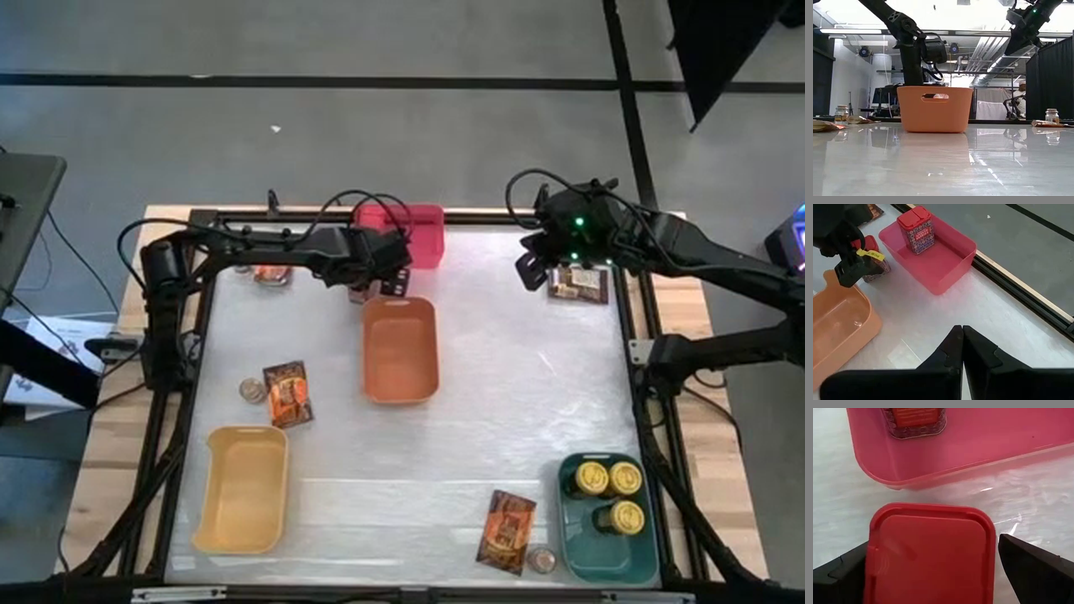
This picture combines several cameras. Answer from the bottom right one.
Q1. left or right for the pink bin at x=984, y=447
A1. right

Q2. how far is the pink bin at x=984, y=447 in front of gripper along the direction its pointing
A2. 0.065 metres

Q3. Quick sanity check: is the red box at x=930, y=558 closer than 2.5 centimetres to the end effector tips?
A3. no

